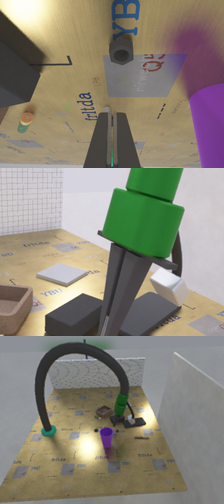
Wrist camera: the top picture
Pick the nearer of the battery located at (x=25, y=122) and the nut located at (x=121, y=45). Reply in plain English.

Should be the nut.

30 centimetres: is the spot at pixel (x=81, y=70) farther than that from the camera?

No.

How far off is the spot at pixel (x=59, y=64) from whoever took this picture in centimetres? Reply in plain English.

Roughly 12.1 centimetres.

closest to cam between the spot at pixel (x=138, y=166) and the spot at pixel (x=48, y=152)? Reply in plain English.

That's the spot at pixel (x=138, y=166).

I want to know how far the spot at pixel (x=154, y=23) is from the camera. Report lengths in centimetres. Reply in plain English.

Its depth is about 9.0 centimetres.

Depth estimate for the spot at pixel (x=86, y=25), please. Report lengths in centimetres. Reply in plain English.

Looks like 9.3 centimetres.

